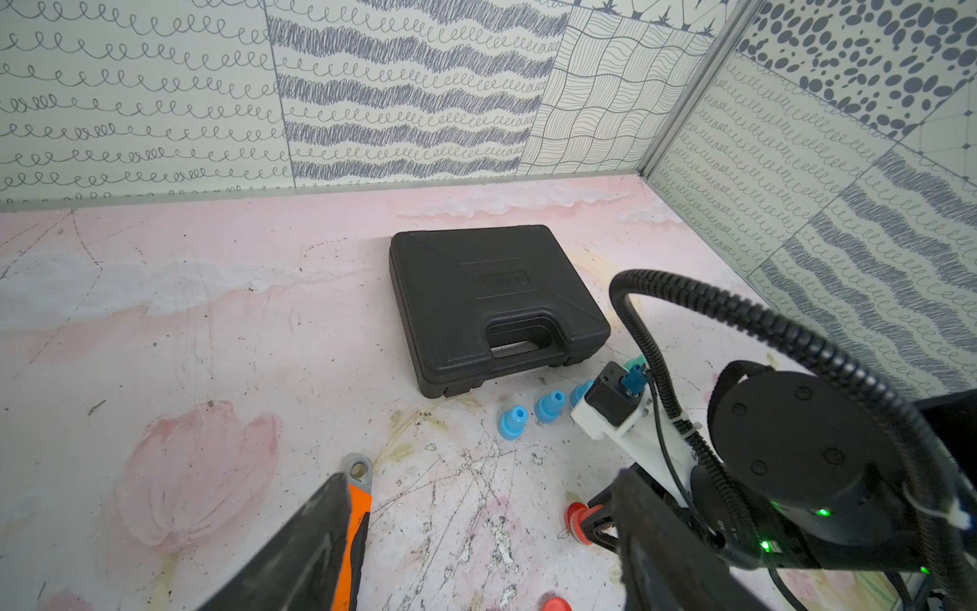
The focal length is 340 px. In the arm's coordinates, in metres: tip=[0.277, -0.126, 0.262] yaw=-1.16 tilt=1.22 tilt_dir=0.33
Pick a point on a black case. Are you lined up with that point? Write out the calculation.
Black case: at (490, 287)
Spot straight below the gripper: (412, 585)
Offset right in the image ≈ 0.049 m
Offset up in the image ≈ 0.249 m
Image right, in the arm's axes = (cos(yaw), sin(yaw)) = (cos(-1.16), sin(-1.16)) = (0.399, -0.917)
Image up, in the arm's axes = (-sin(yaw), cos(yaw)) = (0.917, 0.399)
Move = offset right * image right + offset up * image up = 0.049 * (0.399, -0.917) + 0.249 * (0.917, 0.399) = (0.248, 0.054) m
Target = tip + move = (0.277, -0.126) + (0.248, 0.054) = (0.525, -0.072) m
Distance to move = sqrt(0.248^2 + 0.054^2) = 0.254 m
Lined up (within 0.02 m)? 0.254 >= 0.02, so no
